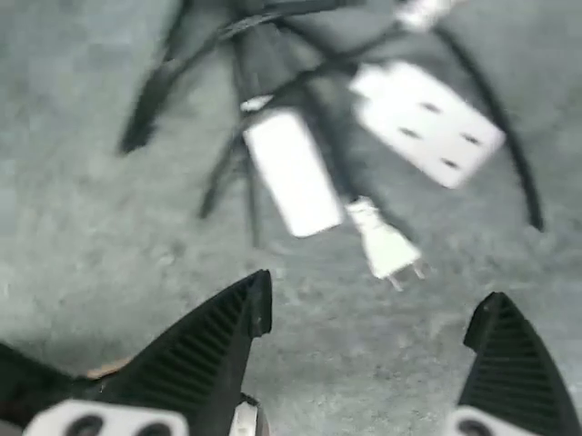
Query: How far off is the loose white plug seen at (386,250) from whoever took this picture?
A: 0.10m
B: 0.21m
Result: B
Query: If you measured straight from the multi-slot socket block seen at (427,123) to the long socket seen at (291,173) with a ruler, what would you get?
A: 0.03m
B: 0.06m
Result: B
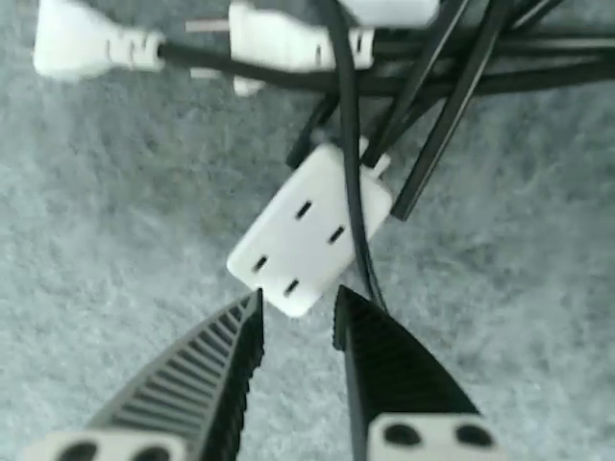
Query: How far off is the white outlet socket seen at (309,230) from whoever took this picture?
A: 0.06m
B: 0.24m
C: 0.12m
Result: C
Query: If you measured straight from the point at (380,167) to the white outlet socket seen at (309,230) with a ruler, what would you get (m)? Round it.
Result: 0.03m
